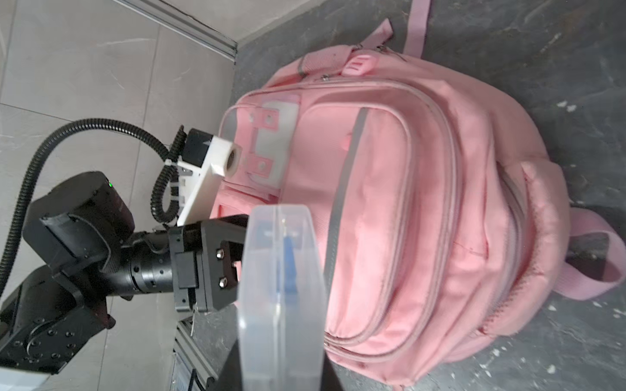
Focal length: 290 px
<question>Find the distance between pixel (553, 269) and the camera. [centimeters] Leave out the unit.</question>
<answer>22.9</answer>
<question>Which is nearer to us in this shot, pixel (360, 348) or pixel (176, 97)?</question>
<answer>pixel (360, 348)</answer>
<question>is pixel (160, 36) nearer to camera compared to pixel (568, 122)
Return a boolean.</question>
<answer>False</answer>
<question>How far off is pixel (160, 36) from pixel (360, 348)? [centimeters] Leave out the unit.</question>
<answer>74.6</answer>
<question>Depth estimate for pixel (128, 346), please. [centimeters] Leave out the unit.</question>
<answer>68.4</answer>
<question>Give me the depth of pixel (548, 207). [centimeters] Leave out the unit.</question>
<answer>23.0</answer>
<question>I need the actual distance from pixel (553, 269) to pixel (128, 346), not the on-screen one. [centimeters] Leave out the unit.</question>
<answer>84.0</answer>
